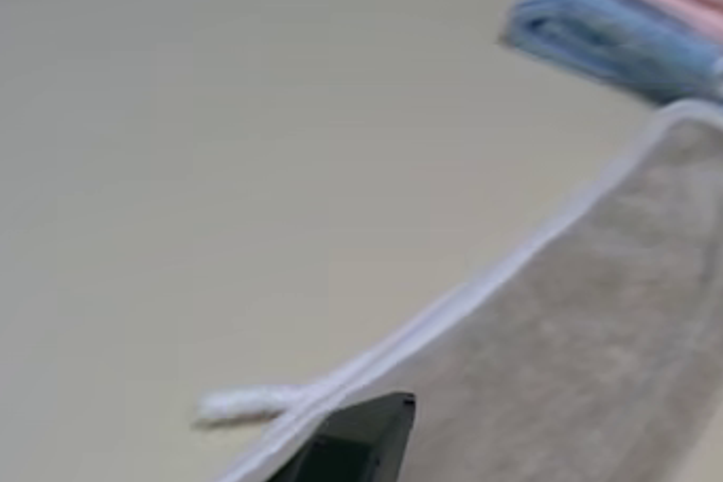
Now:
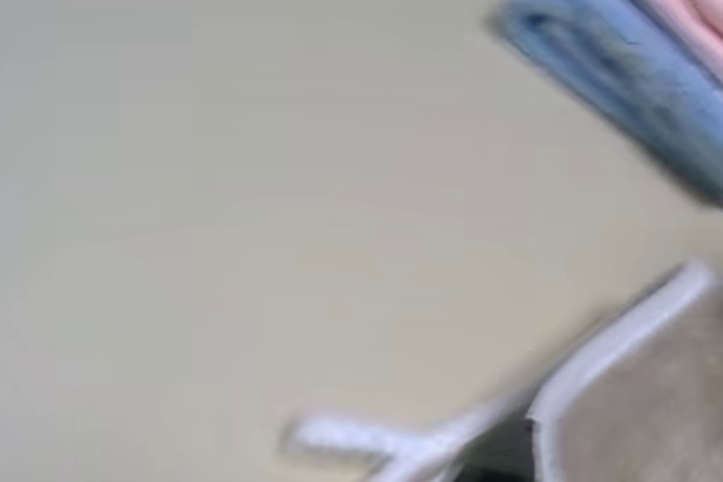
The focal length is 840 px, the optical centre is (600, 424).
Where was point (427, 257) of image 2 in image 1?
[495, 190]
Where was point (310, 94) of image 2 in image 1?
[387, 109]
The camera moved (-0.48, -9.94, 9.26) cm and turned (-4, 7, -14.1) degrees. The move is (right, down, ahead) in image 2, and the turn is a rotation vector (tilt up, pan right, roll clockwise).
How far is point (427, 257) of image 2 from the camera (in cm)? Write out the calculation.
Same point in image 1: (495, 190)
Lens distortion: small
With the camera's turn undone = (495, 190) rotated by (4, -7, 14.1) degrees = (457, 88)
Disparity in y = 88 - 257 = -169 px
Pixels from centre = 88 - 424 = -336 px
Depth = (focal length × move down - pixels from centre × move ahead) / disparity = (840 × (-9.94) - (-336) × 9.26) / (-169) = (-8349.6 - (-3111.36)) / (-169) = -5238.24 / (-169) = 31.0 cm
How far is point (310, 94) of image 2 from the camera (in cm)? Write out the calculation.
Same point in image 1: (387, 109)
Lens distortion: small
With the camera's turn undone = (387, 109) rotated by (4, -7, 14.1) degrees = (364, -31)
Disparity in y = -31 - 94 = -125 px
Pixels from centre = -31 - 424 = -455 px
Depth = (focal length × move down - pixels from centre × move ahead) / disparity = (840 × (-9.94) - (-455) × 9.26) / (-125) = (-8349.6 - (-4213.3)) / (-125) = -4136.3 / (-125) = 33.1 cm
